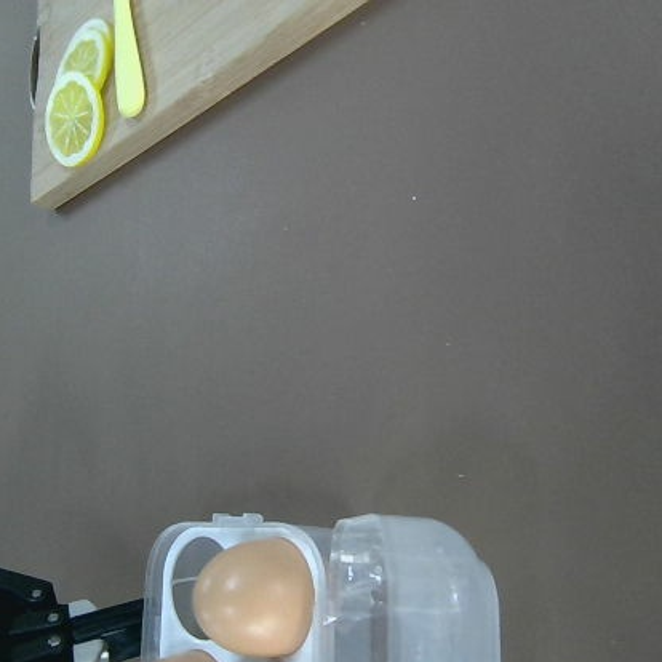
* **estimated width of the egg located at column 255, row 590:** 43 mm.
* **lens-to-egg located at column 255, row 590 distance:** 259 mm.
